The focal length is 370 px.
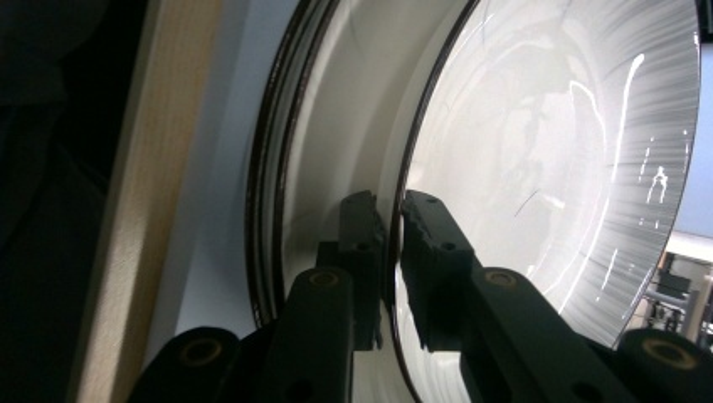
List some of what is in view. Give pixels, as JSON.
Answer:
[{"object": "lifted plate", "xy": [545, 168]}]

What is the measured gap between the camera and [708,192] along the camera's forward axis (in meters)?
0.932

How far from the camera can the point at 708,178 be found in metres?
0.939
